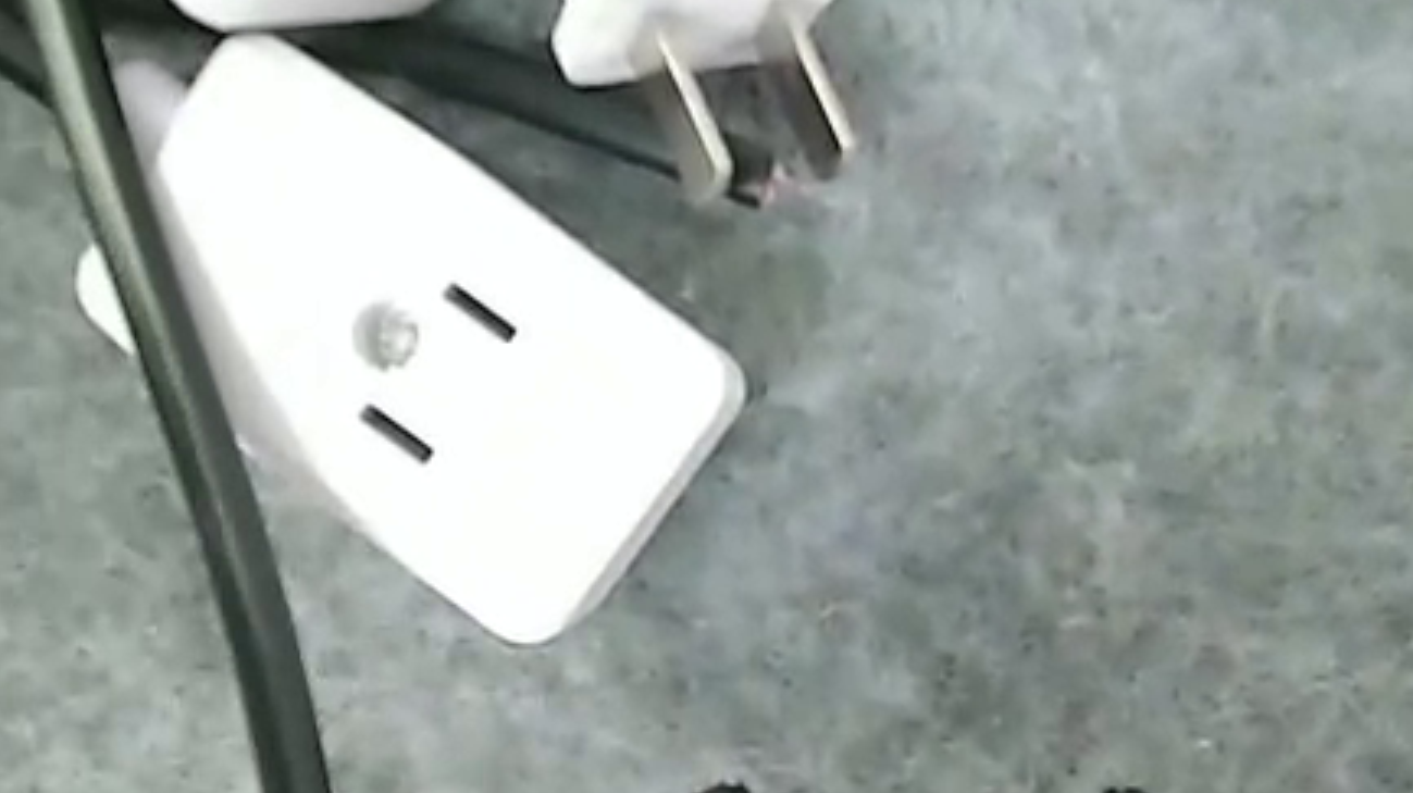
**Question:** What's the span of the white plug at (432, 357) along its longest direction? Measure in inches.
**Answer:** 2.0

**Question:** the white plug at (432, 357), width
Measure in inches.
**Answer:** 1.2

